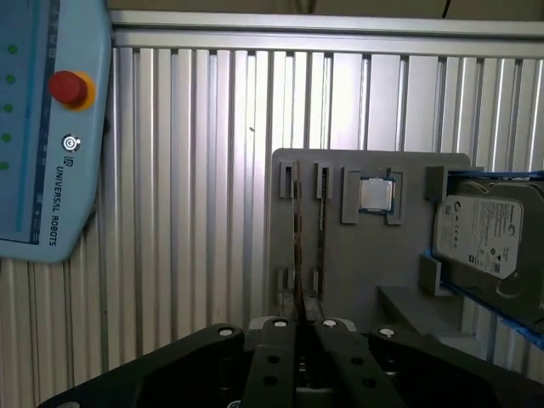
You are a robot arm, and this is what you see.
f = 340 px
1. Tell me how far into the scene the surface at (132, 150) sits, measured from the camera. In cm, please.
35.2
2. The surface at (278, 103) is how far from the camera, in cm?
34.7
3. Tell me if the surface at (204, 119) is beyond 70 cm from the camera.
No
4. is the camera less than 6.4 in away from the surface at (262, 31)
No
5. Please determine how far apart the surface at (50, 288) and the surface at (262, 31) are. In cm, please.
35.9
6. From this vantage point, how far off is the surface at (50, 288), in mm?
369
